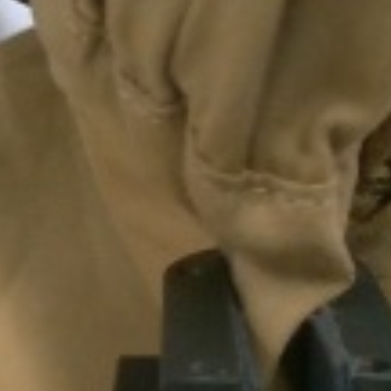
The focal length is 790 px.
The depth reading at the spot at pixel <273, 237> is 4 inches.
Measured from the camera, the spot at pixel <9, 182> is 7 inches away.
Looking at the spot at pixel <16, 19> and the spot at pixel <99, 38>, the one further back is the spot at pixel <16, 19>.
